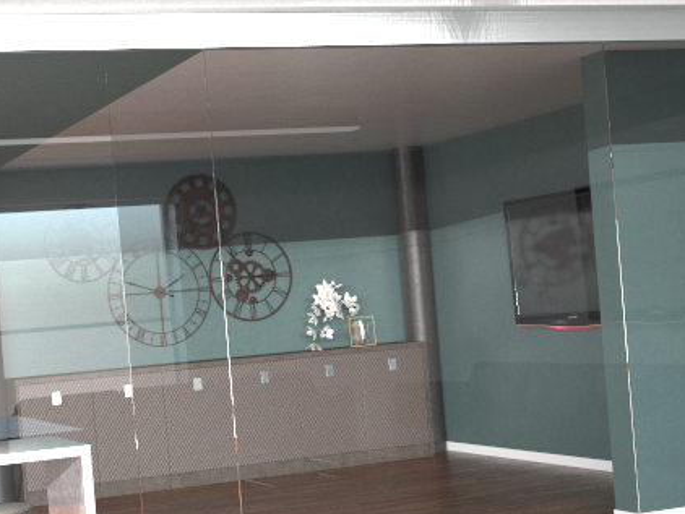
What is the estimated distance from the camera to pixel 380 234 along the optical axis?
407 cm

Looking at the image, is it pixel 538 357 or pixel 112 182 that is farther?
pixel 538 357

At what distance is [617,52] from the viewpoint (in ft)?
14.6

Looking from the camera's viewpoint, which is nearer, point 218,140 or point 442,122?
point 218,140

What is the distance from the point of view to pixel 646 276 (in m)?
4.44

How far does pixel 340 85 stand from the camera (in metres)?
4.04

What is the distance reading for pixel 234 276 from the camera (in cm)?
387

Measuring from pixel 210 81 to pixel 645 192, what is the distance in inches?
55.7

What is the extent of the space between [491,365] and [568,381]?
0.27 meters

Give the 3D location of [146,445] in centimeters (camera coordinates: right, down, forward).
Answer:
(-51, 49, 374)

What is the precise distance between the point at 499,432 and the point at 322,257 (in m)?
0.74

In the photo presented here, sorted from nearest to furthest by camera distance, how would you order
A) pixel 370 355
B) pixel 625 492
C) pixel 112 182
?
1. pixel 112 182
2. pixel 370 355
3. pixel 625 492

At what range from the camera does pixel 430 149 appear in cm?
415

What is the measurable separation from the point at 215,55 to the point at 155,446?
3.48 feet

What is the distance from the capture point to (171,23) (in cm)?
382

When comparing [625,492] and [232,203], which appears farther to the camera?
[625,492]

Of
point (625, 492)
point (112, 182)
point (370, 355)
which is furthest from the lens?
point (625, 492)

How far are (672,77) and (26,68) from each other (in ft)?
6.57

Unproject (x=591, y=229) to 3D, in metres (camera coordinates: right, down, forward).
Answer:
(0.73, -0.08, 4.37)

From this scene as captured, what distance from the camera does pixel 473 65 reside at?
423cm

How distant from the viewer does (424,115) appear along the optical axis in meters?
4.15

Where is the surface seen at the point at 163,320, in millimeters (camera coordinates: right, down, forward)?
(-474, 167, 3776)

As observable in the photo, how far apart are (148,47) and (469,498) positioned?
1560 mm
